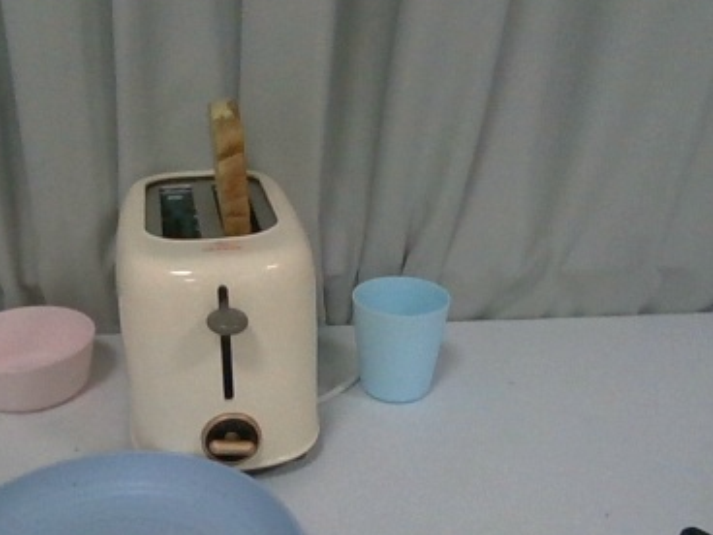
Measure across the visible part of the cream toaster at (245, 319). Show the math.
Actual span ≈ 12.6 cm
Opposite edges: (121, 322), (315, 318)
Span in pixels = √((315 - 121)² + (322 - 318)²) = 194 px
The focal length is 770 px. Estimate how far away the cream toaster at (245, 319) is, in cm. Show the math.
Distance from the camera = focal length × actual span / span in pixels = 770 × 12.6 / 194 = 50.0 cm
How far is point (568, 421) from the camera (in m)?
0.61
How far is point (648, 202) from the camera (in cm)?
68.0
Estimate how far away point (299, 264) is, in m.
0.48
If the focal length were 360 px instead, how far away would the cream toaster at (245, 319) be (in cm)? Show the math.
Distance from the camera = focal length × actual span / span in pixels = 360 × 12.6 / 194 = 23.4 cm
